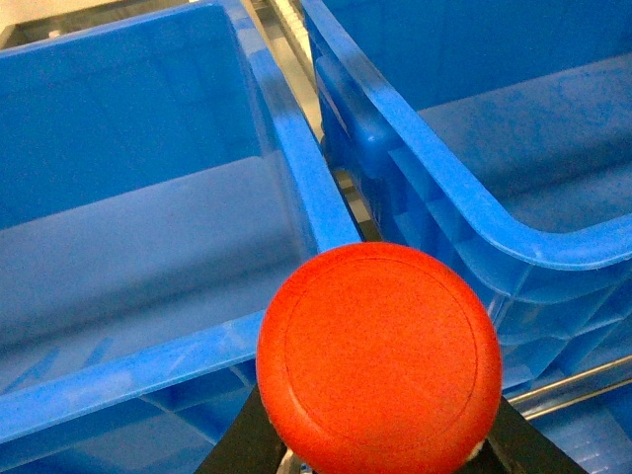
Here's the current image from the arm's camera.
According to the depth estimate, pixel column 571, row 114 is 42.5 centimetres from the camera.
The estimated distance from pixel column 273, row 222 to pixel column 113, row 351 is 17.4 centimetres.
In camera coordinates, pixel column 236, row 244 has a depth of 37.1 centimetres.
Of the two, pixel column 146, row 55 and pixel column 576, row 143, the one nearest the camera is pixel column 146, row 55.
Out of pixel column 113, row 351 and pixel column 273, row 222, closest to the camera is pixel column 113, row 351.
